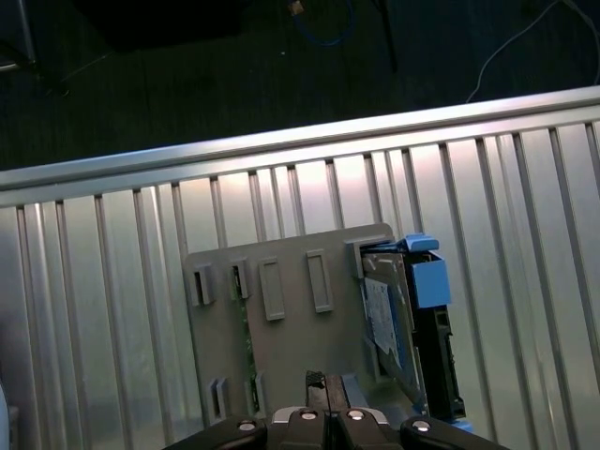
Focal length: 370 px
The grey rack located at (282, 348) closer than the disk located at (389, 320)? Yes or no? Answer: no
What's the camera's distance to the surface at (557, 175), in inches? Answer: 15.1 inches
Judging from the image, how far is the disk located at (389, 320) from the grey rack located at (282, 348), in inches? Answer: 5.1 inches
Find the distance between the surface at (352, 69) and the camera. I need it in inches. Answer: 49.4 inches
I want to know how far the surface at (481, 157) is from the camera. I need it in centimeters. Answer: 38.5 centimeters
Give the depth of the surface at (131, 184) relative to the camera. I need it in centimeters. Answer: 37.5 centimeters
